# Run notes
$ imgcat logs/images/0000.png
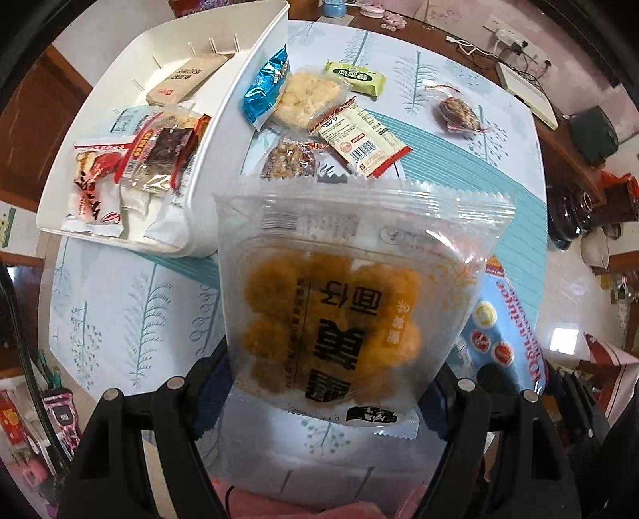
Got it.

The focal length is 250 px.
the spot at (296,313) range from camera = 7 centimeters.
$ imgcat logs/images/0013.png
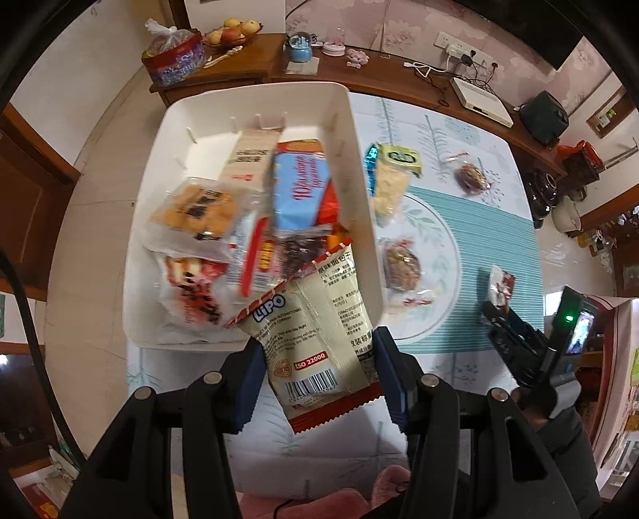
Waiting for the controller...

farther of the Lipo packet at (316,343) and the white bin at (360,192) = The white bin.
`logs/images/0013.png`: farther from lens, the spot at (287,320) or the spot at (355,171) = The spot at (355,171).
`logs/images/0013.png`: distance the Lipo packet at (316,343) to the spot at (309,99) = 32 centimeters.
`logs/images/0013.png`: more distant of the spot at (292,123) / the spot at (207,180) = The spot at (292,123).
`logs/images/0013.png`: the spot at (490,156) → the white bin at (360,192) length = 35 centimeters.
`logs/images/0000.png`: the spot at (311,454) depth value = 16 centimeters.
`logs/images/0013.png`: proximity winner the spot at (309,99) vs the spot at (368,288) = The spot at (368,288).
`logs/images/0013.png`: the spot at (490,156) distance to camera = 36 centimeters.
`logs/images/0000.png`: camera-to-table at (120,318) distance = 17 centimeters.
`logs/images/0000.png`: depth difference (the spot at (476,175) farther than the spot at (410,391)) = 10 centimeters.
